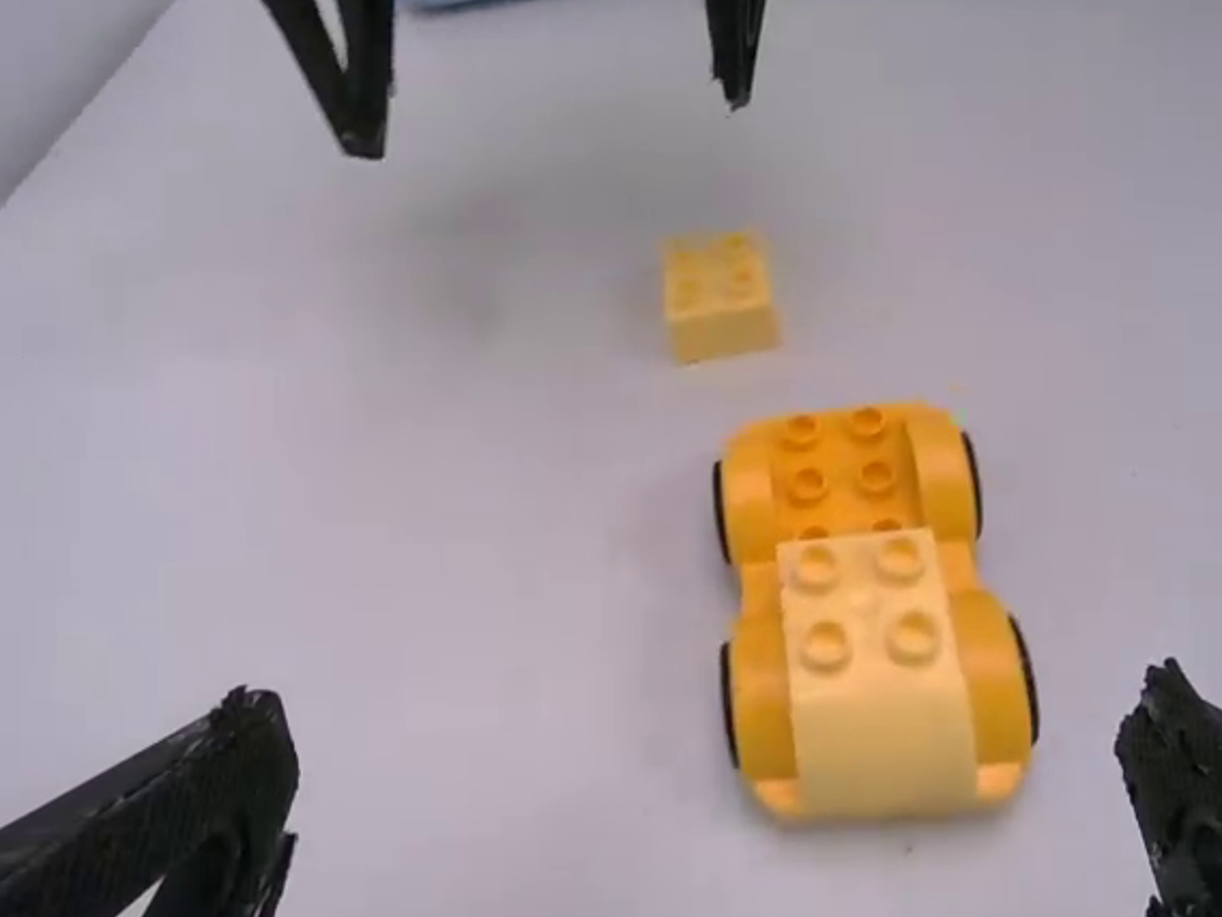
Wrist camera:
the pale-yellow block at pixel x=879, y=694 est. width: 3.1 cm
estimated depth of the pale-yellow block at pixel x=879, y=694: 15.1 cm
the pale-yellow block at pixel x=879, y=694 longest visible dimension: 5.3 cm
